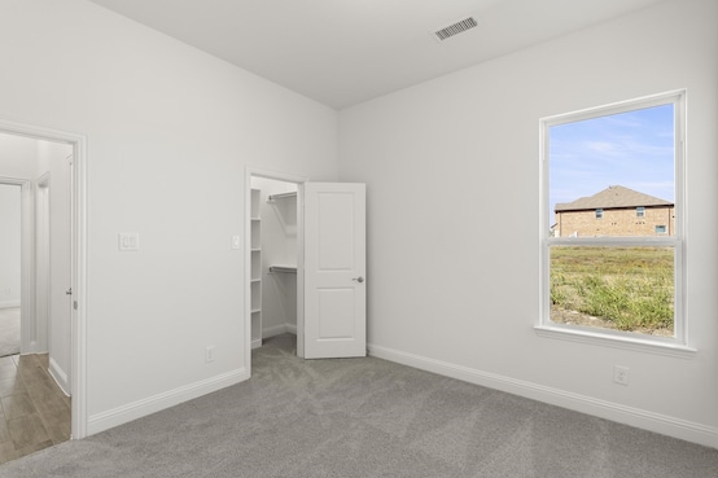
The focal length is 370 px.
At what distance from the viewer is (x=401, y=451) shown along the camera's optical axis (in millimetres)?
2287

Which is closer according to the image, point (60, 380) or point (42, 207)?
point (60, 380)

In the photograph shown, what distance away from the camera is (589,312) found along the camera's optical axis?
3001 millimetres

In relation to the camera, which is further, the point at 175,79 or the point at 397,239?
the point at 397,239

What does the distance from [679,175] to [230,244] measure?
3.49 m

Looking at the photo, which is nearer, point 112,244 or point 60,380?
point 112,244

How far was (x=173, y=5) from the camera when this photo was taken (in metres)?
2.50

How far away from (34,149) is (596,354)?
5.92m

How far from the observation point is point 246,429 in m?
2.49

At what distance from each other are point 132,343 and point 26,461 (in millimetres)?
830

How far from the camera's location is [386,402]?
9.78 feet

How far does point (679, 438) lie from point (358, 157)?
363 cm

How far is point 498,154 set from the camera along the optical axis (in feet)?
10.8

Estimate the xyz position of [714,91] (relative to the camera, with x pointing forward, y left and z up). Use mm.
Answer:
(2439, -2257, 938)

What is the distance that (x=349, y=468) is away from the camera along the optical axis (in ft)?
6.90

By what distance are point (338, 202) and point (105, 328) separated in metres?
2.48

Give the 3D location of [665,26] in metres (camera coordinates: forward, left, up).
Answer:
(2.59, -2.07, 1.44)

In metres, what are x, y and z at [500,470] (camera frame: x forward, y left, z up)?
(2.13, -0.81, -1.33)

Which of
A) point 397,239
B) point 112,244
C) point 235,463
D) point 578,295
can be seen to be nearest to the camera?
point 235,463

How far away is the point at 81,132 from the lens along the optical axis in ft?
7.78

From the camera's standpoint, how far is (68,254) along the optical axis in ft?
10.2

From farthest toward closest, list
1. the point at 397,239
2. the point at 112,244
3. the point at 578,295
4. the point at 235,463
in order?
the point at 397,239
the point at 578,295
the point at 112,244
the point at 235,463

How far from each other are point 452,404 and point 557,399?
32.6 inches
